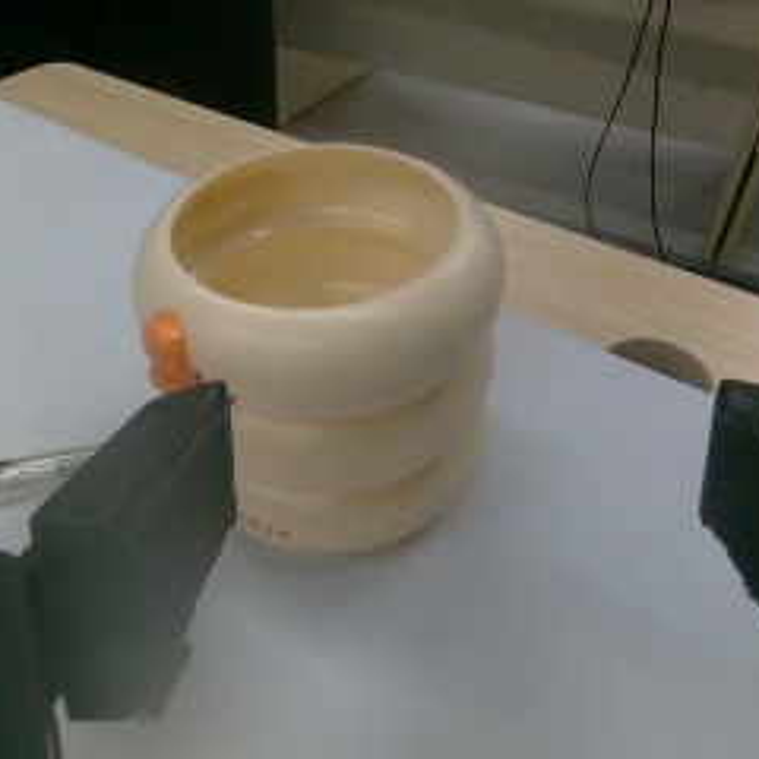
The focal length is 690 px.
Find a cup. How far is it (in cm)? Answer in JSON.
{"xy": [320, 358], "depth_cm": 16.5}
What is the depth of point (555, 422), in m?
0.262
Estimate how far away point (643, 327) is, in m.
0.333
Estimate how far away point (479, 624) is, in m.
0.206
